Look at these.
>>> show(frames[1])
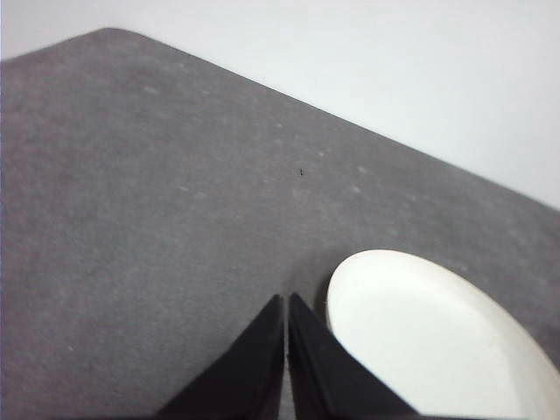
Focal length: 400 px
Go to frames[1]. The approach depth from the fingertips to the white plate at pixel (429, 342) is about 15.9 cm.
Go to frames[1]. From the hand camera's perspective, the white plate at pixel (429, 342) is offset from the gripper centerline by 14.1 cm down.
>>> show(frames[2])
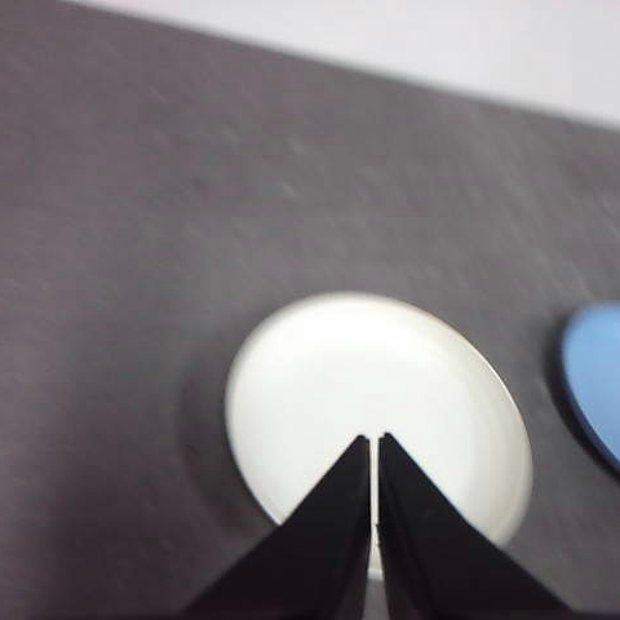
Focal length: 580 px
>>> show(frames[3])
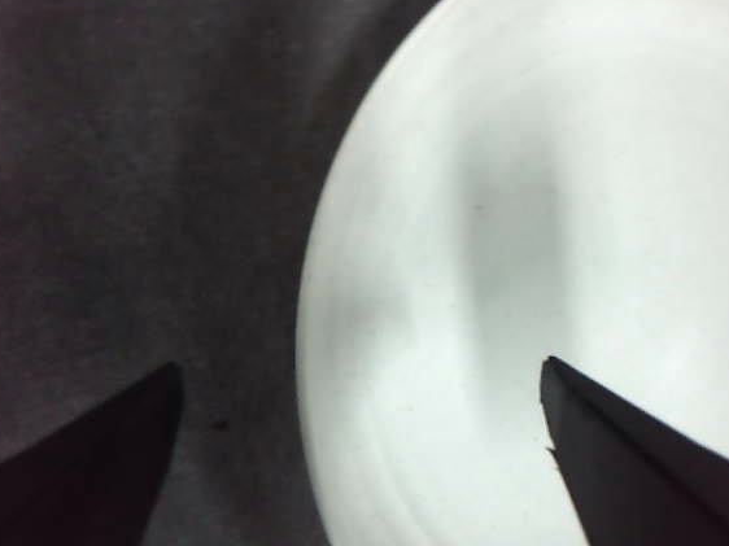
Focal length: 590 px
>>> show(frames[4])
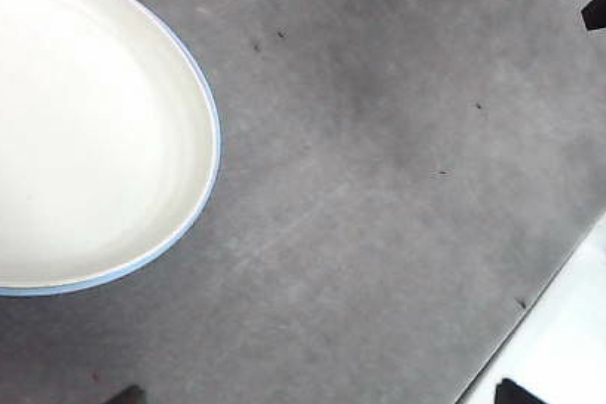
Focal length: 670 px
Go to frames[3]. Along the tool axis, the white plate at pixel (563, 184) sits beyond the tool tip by 4.9 cm.
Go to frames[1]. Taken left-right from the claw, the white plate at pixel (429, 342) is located 11.4 cm to the right.
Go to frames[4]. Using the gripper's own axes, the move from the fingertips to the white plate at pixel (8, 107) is 14.7 cm to the left, 1.8 cm up and 21.1 cm forward.
